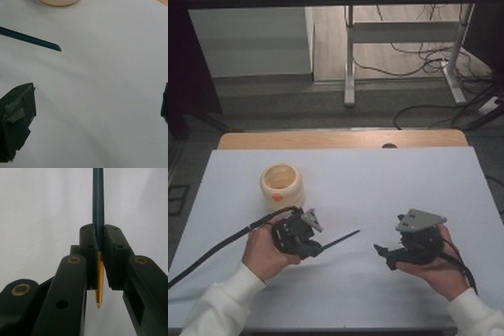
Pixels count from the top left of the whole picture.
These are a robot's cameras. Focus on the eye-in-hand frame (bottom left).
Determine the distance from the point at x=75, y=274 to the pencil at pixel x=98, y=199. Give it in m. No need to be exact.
I'd say 0.05 m.

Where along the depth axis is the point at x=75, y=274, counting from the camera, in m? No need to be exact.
The point at x=75, y=274 sits about 0.07 m away.

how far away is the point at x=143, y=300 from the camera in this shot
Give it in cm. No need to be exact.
Close to 6 cm.

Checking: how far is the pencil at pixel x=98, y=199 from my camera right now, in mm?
It's roughly 98 mm from the lens.

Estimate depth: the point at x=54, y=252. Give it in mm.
I'd say 161 mm.

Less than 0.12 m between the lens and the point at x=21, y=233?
no

